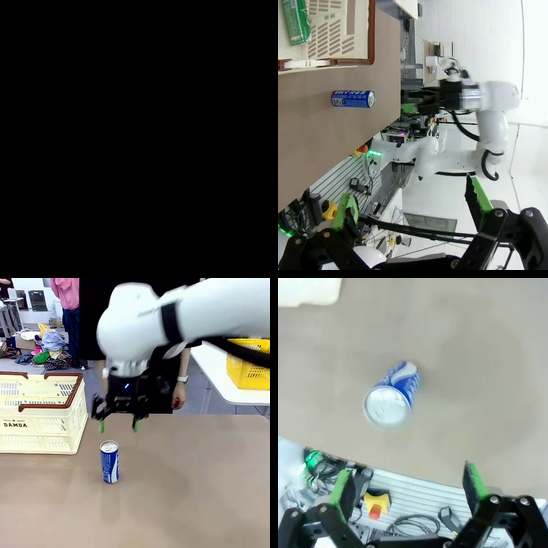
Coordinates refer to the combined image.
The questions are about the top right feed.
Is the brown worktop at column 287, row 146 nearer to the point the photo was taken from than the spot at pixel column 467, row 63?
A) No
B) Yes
B
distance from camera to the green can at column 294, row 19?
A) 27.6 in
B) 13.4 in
B
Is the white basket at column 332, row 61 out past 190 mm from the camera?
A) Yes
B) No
A
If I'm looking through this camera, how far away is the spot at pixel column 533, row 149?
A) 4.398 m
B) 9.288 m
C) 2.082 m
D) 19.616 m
A
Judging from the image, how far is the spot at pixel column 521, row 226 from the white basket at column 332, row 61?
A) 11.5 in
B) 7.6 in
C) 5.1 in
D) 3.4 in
A
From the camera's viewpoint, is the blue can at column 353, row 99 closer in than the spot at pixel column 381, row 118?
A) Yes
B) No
A
